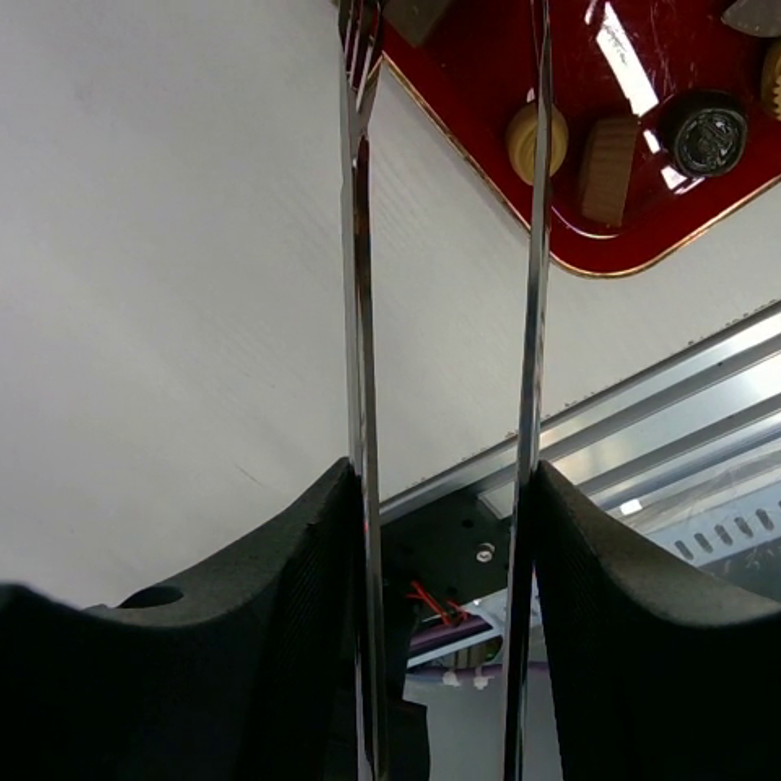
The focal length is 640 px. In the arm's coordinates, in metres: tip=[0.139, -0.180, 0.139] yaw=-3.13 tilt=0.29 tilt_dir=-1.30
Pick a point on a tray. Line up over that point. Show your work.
Tray: at (620, 49)
Going straight down, the gripper lands at: (470, 258)
Offset right in the image ≈ 0.048 m
Offset up in the image ≈ 0.076 m
Image right, in the arm's axes = (cos(yaw), sin(yaw)) = (cos(-3.13), sin(-3.13)) = (-1.000, -0.012)
Image up, in the arm's axes = (-sin(yaw), cos(yaw)) = (0.012, -1.000)
Move = offset right × image right + offset up × image up = 0.048 × (-1.000, -0.012) + 0.076 × (0.012, -1.000) = (-0.047, -0.077) m
Goal = tip + move = (0.139, -0.180) + (-0.047, -0.077) = (0.092, -0.257) m
Length of the move = √((-0.047)² + (-0.077)²) = 0.090 m
Lined up before the move (within 0.02 m)? 0.090 ≥ 0.02, so no
